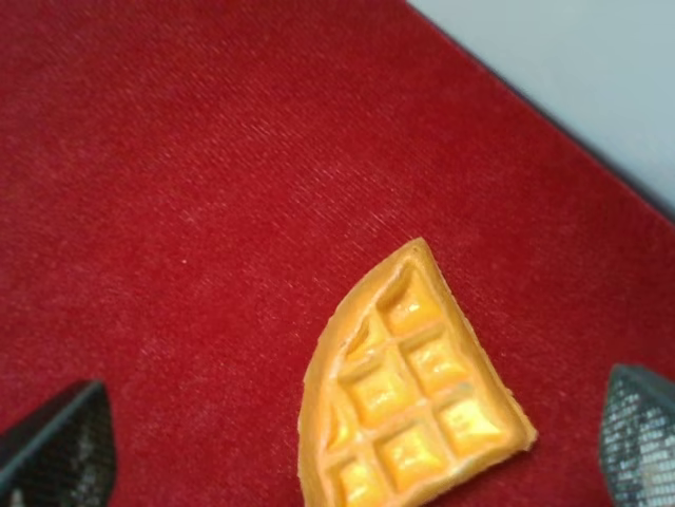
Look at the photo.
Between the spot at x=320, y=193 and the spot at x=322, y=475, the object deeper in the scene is the spot at x=320, y=193.
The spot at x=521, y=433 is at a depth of 0.216 m.
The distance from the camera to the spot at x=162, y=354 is 0.243 m.
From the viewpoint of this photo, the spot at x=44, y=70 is 0.258 m away.
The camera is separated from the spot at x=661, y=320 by 0.253 m.
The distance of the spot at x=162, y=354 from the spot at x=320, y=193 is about 0.087 m.
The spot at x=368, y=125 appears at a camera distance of 0.260 m.
